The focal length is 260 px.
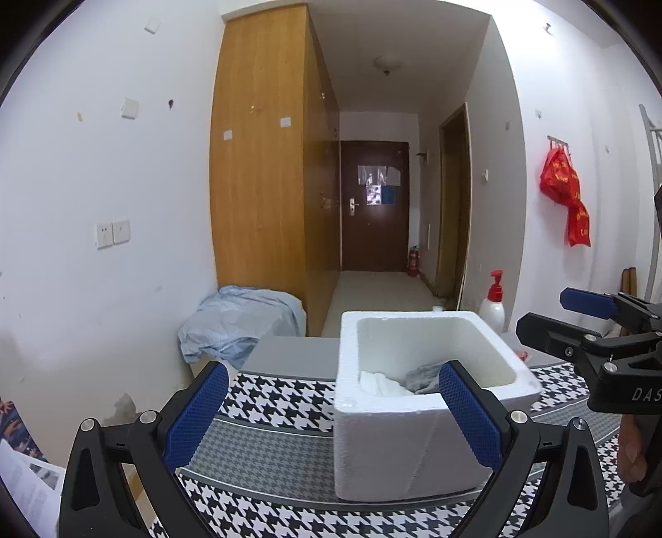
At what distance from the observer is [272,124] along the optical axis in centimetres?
119.5

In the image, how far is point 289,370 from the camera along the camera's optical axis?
1.522 ft

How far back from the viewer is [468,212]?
190.7 centimetres

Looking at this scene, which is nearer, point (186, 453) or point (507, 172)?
point (186, 453)

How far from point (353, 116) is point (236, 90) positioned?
2.74 metres

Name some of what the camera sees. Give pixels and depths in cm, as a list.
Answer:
- white folded cloth (378, 382): 31.9 cm
- white foam box (413, 438): 16.3 cm
- grey cloth (422, 378): 31.6 cm

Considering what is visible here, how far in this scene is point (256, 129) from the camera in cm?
121.0

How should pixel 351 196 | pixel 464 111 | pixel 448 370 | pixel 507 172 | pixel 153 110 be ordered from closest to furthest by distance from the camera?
pixel 448 370 < pixel 153 110 < pixel 507 172 < pixel 464 111 < pixel 351 196

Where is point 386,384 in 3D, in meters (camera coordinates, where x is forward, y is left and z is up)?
(0.318, -0.071, -0.129)

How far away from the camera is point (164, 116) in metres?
0.80

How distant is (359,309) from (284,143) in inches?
71.41

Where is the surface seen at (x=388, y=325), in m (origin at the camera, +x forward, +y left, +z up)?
(0.308, -0.069, -0.047)

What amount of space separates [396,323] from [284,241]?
1196 millimetres

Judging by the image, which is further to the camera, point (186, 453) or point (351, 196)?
point (351, 196)

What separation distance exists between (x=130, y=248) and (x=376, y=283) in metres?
3.00

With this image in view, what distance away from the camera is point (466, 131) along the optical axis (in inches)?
65.57

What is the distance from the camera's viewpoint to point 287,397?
38.9 cm

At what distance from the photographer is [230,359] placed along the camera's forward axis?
3.471 feet
